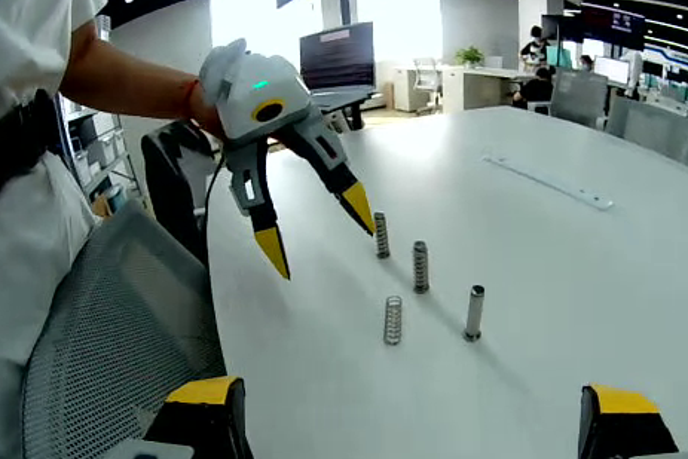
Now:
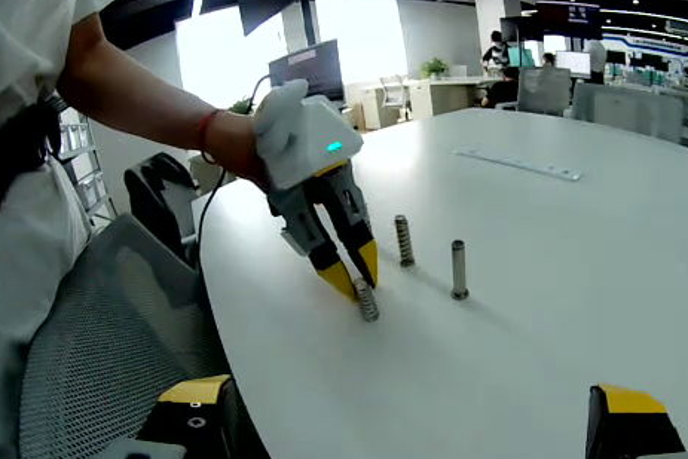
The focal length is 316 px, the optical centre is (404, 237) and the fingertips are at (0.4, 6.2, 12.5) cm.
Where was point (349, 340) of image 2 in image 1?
[354, 362]
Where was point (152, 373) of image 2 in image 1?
[156, 373]
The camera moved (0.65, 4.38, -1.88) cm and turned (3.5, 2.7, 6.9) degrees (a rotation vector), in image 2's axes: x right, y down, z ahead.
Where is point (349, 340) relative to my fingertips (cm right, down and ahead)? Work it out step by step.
Match in image 1: (354, 362)
Lens distortion: too large to triangulate
Depth ≈ 26.1 cm
Right of the camera ≈ -4.7 cm
Down from the camera ≈ 9.0 cm
Offset = (right, down, depth) - fingertips = (-4.7, 9.0, 26.1) - (0.4, 6.2, 12.5) = (-5.1, 2.8, 13.6) cm
Between the fingers? no
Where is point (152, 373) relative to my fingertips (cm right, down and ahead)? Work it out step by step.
Match in image 1: (156, 373)
Lens distortion: too large to triangulate
Depth ≈ 18.2 cm
Right of the camera ≈ -21.0 cm
Down from the camera ≈ 11.3 cm
Offset = (right, down, depth) - fingertips = (-21.0, 11.3, 18.2) - (0.4, 6.2, 12.5) = (-21.4, 5.1, 5.7) cm
Between the fingers? no
